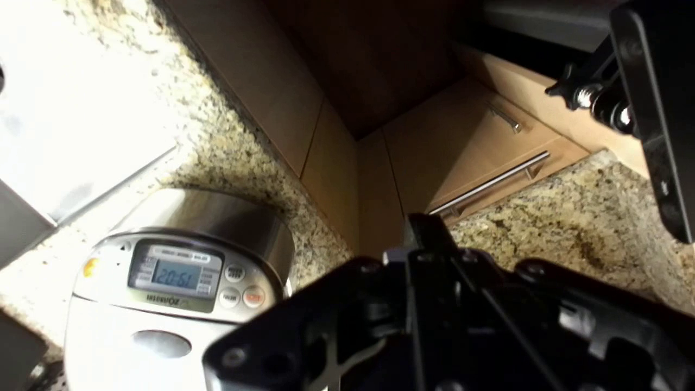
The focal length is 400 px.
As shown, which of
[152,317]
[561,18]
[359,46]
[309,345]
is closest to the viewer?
[309,345]

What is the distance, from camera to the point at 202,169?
1.696 ft

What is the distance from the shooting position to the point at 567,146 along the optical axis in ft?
2.044

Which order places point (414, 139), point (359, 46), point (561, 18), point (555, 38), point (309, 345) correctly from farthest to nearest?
1. point (359, 46)
2. point (414, 139)
3. point (555, 38)
4. point (561, 18)
5. point (309, 345)

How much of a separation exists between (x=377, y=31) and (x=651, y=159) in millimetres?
1111

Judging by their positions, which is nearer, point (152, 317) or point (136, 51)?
point (152, 317)

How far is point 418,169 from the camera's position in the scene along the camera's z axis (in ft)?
2.812

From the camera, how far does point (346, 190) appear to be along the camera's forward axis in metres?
0.827

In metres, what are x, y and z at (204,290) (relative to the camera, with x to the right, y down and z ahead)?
(-0.139, 0.091, 0.381)

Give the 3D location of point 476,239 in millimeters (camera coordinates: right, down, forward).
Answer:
(180, 62, 568)

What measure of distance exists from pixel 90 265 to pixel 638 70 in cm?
46.6

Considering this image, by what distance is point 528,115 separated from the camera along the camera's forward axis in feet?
2.619

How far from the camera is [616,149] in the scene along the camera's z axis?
1.676ft

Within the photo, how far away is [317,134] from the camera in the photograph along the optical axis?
0.855 m

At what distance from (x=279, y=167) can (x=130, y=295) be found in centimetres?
22.6

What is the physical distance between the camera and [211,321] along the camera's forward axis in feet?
1.254

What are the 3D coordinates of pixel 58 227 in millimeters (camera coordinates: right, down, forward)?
(-423, 46, 578)

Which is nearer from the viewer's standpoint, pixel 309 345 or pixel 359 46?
pixel 309 345

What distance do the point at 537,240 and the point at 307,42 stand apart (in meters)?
0.974

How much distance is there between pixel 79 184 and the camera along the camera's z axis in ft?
2.272

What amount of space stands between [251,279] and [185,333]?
77mm

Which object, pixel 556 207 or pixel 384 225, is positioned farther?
pixel 384 225

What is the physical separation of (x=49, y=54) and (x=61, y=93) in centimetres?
6.2
